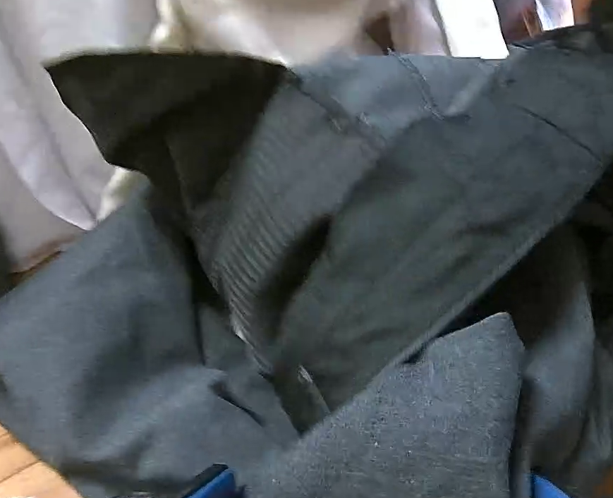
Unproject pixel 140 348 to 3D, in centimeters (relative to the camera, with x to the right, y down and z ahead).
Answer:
(-7.7, 4.3, 23.2)

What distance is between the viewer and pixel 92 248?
266mm

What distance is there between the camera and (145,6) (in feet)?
0.97

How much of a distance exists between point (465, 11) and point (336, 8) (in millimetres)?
138

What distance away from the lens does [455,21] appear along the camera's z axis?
1.164 feet

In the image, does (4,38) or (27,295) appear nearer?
(27,295)

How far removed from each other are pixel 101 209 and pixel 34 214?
0.219ft

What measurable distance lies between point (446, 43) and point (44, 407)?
13.22 inches

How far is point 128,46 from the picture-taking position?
305mm

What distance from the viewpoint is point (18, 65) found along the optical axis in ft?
1.03

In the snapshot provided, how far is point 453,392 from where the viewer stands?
0.381 ft

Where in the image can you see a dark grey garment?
(422, 191)

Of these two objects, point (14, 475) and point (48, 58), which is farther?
point (48, 58)

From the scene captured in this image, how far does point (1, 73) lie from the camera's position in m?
0.31

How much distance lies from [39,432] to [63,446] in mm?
20

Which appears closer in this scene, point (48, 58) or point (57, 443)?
point (57, 443)

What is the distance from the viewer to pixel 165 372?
9.04 inches

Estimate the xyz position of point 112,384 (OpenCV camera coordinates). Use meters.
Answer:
(-0.086, 0.056, 0.216)
